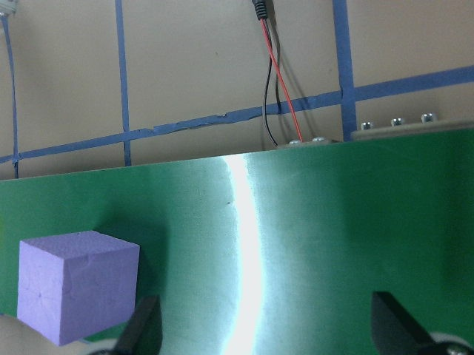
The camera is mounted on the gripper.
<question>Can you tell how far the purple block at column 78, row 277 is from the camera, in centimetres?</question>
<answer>About 23.1 centimetres.</answer>
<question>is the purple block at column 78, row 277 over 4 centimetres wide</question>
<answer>Yes.</answer>
